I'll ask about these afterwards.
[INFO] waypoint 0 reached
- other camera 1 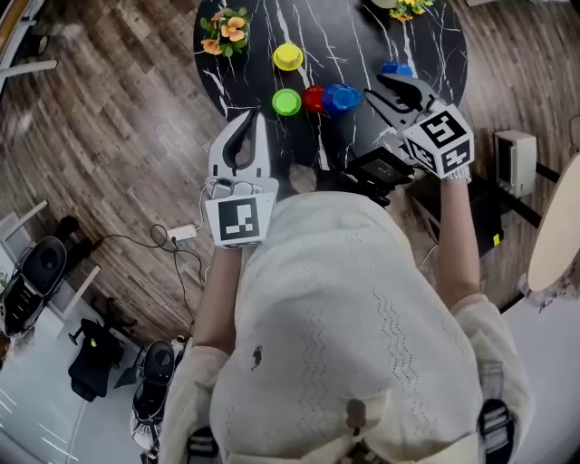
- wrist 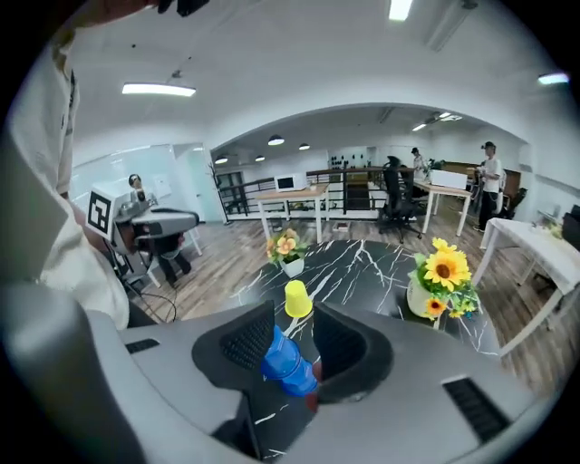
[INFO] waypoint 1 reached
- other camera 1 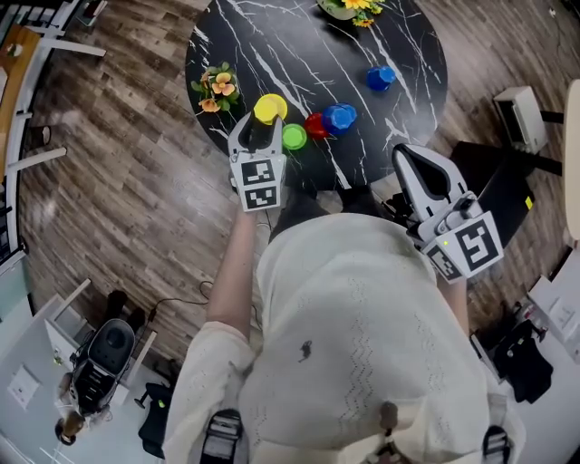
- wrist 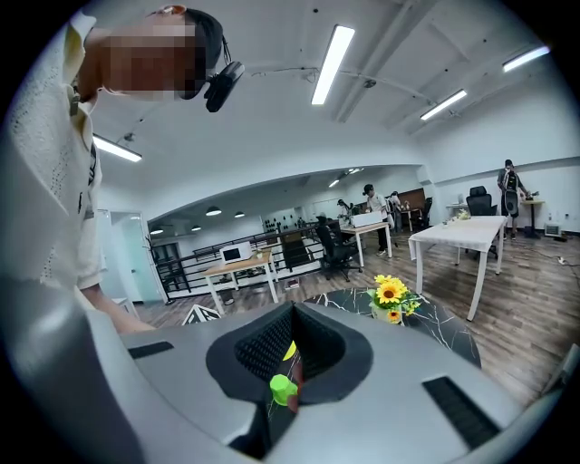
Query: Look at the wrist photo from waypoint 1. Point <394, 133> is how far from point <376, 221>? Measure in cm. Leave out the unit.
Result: 308
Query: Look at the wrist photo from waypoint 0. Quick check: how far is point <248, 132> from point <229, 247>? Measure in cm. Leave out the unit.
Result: 258
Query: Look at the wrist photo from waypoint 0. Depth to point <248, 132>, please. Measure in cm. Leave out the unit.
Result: 258
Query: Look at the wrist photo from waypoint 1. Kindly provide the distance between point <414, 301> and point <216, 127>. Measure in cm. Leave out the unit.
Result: 398
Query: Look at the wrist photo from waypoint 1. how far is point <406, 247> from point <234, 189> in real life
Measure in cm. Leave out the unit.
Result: 430
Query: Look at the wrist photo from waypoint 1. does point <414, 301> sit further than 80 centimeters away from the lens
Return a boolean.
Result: False
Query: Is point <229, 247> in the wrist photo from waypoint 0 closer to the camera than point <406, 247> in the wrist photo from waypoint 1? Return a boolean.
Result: True
